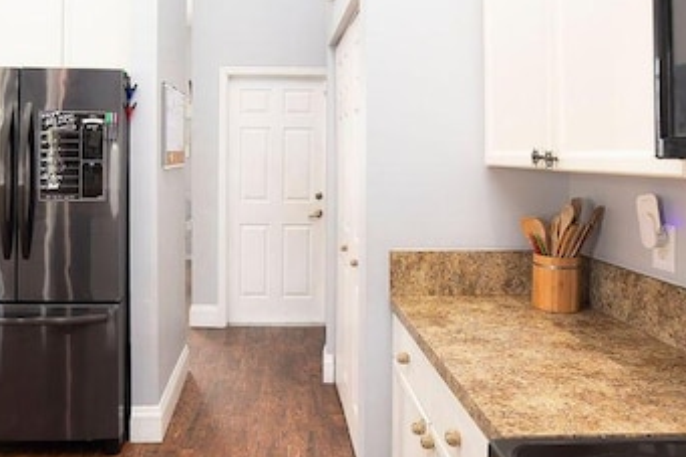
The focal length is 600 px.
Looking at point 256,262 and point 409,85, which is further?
point 256,262

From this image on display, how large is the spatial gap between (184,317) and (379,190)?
88.5 inches

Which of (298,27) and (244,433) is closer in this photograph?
(244,433)

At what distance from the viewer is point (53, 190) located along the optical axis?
103 inches

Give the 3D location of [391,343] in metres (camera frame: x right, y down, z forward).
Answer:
(0.15, 0.37, 2.06)

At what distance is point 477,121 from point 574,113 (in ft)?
1.98

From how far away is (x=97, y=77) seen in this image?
2.60 meters

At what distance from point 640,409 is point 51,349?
95.0 inches

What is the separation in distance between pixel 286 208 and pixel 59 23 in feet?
7.88

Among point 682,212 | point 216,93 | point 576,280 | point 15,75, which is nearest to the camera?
point 682,212

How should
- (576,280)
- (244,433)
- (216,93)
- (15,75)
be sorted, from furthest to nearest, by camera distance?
(216,93) → (244,433) → (15,75) → (576,280)

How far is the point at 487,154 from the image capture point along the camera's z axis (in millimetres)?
1938

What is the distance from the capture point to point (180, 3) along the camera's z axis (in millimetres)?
3480

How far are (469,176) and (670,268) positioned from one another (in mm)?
639

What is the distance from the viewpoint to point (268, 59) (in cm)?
481

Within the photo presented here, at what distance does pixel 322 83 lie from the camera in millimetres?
4969

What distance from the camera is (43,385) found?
2694 millimetres

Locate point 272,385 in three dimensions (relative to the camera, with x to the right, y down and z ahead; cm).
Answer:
(-45, 95, 377)

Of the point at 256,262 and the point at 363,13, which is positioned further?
the point at 256,262

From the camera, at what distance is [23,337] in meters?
2.66

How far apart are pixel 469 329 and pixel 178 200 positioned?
2.29 m

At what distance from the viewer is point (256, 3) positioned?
4.74 metres

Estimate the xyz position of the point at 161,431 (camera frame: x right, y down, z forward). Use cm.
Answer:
(-90, 99, 298)
